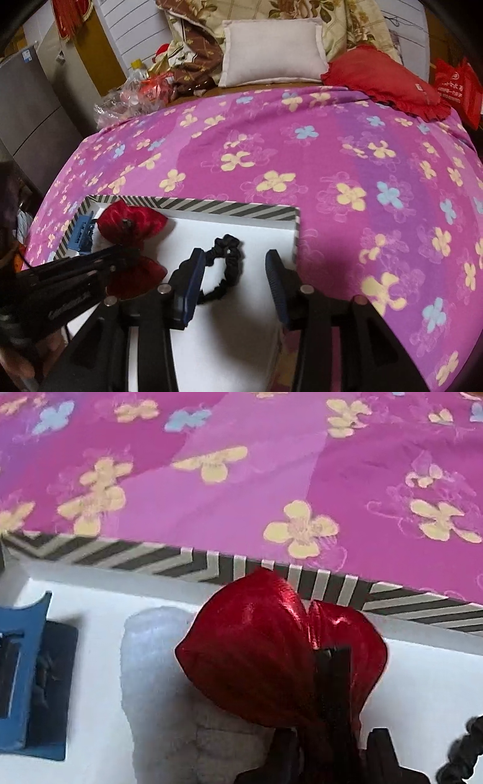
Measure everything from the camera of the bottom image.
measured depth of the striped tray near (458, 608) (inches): 5.5
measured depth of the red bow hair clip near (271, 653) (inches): 4.3
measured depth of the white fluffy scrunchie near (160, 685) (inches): 4.5
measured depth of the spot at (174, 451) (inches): 10.3
